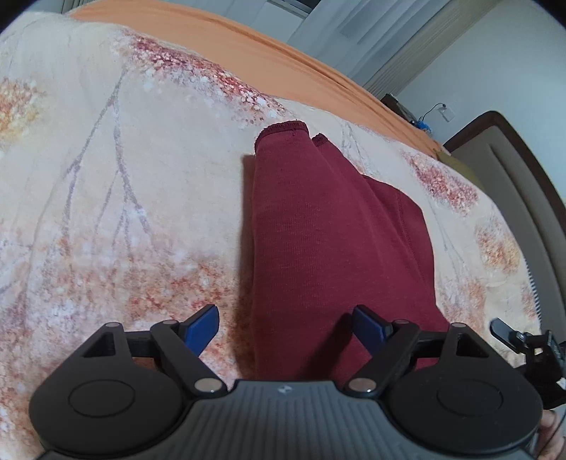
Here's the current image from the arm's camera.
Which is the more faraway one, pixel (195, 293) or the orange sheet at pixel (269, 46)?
The orange sheet at pixel (269, 46) is farther.
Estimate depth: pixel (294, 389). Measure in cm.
Roughly 6.0 centimeters.
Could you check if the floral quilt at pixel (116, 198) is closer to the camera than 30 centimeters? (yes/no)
yes
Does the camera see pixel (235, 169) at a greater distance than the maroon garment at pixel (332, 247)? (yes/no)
yes
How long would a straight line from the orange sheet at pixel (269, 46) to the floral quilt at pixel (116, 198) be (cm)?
Roughly 93.6 centimeters.
